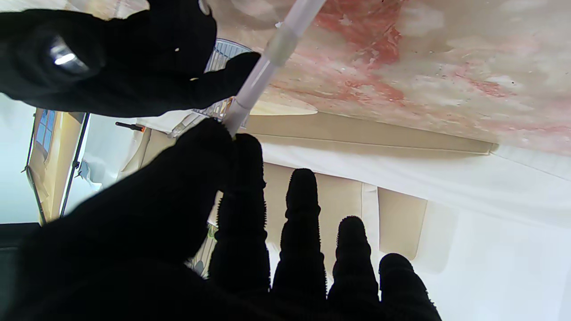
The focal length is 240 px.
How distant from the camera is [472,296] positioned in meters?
0.394

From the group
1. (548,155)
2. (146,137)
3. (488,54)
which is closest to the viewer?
(488,54)

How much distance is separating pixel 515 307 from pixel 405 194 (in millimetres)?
229

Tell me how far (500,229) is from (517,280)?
78mm

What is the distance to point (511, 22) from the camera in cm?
14.4

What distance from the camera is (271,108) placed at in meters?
0.699

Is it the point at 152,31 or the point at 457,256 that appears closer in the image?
the point at 152,31

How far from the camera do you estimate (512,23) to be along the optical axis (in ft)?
0.474

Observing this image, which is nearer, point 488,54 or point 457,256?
point 488,54

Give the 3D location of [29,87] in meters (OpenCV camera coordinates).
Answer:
(-0.146, -0.043, 0.134)

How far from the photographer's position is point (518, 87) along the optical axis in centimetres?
21.8

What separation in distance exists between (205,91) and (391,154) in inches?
16.61

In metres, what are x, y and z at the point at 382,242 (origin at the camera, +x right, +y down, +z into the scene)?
(0.184, 0.155, 0.482)

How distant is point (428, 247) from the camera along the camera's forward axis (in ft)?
1.444

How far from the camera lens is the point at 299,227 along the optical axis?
0.136 metres

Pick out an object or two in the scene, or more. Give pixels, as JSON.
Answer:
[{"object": "thin pale brush handle", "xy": [263, 73]}]

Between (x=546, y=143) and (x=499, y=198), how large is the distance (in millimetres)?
106

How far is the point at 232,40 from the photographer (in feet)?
1.012
